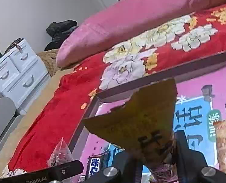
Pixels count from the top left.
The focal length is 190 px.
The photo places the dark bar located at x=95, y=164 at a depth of 0.25 m.
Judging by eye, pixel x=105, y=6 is 3.26 m from the camera.
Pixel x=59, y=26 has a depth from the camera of 2.20 m.
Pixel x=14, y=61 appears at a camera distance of 1.49 m.
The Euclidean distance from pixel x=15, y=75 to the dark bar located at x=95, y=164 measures 1.49 m.
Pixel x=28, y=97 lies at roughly 1.51 m from the camera.
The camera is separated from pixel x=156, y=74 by 0.32 m.
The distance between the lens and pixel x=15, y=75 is 1.46 m.
